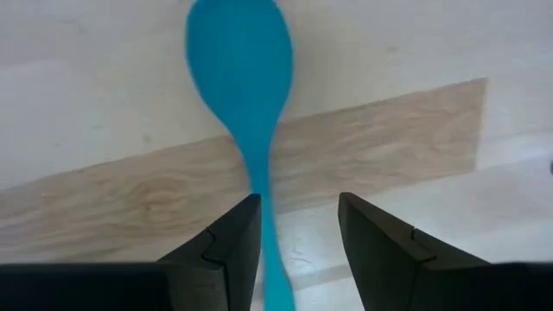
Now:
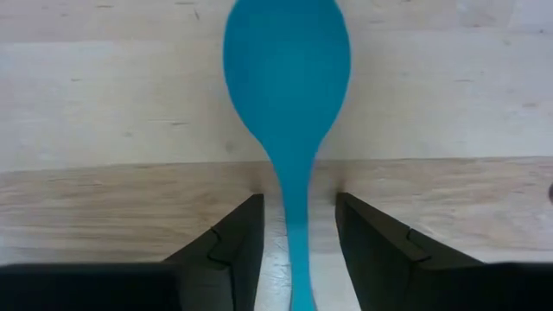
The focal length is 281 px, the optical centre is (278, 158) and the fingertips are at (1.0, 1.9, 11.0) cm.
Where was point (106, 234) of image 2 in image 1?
[65, 240]
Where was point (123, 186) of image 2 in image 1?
[66, 193]
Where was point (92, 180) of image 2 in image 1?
[36, 194]
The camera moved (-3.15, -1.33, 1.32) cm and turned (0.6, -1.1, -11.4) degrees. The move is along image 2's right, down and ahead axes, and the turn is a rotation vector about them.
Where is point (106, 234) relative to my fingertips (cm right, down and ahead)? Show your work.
Same point in image 1: (65, 240)
Lens distortion: small
Without the rotation = (65, 240) rotated by (-0.6, 1.1, 11.4) degrees = (61, 199)
Disparity in x = 61 - 106 = -45 px
Pixels from centre = 61 - 278 = -217 px
Depth = (focal length * move right - pixels from centre * move ahead) / disparity = (281 * (-3.15) - (-217) * 1.32) / (-45) = (-885.15 - (-286.44)) / (-45) = -598.71 / (-45) = 13.3 cm
Right of the camera = (x - centre x) * depth / focal length = (106 - 278) * 13.3 / 281 = -8.1 cm
Down from the camera = (y - centre y) * depth / focal length = (234 - 158) * 13.3 / 281 = 3.6 cm
From the fingertips = (right, down, depth) - fingertips = (-8.1, 3.6, 13.3) - (1.0, 1.9, 11.0) = (-9.1, 1.7, 2.3) cm
Between the fingers? no
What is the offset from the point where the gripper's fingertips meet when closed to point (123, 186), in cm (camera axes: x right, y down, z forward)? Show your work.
Same point in image 1: (66, 193)
Lens distortion: small
Without the rotation = (66, 193) rotated by (-0.6, 1.1, 11.4) degrees = (71, 154)
Disparity in x = 71 - 123 = -52 px
Pixels from centre = 71 - 278 = -207 px
Depth = (focal length * move right - pixels from centre * move ahead) / disparity = (281 * (-3.15) - (-207) * 1.32) / (-52) = (-885.15 - (-273.24)) / (-52) = -611.91 / (-52) = 11.8 cm
Right of the camera = (x - centre x) * depth / focal length = (123 - 278) * 11.8 / 281 = -6.5 cm
Down from the camera = (y - centre y) * depth / focal length = (186 - 158) * 11.8 / 281 = 1.2 cm
From the fingertips = (right, down, depth) - fingertips = (-6.5, 1.2, 11.8) - (1.0, 1.9, 11.0) = (-7.5, -0.7, 0.8) cm
Between the fingers? no
